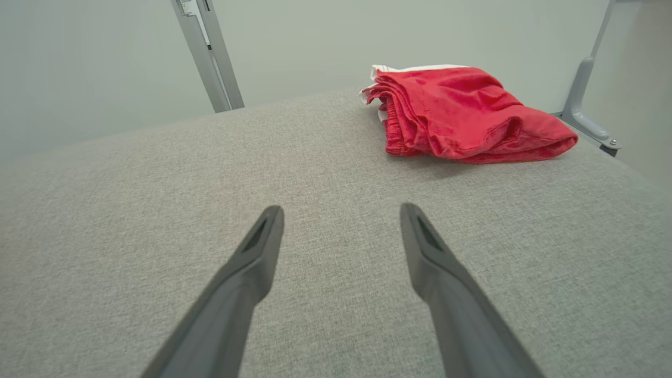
**Looking at this photo, what's the depth of point <239, 141>? Roughly is fine.**
328 mm

**I'd like the distance from the camera to point <451, 175>. Roughly is fine.**
254 mm

**does point <353, 246> sit further than 400 mm away from the lens
(yes/no)**
no

**What's the camera depth reading for point <337, 364>? Roughly is fine.**
153 mm

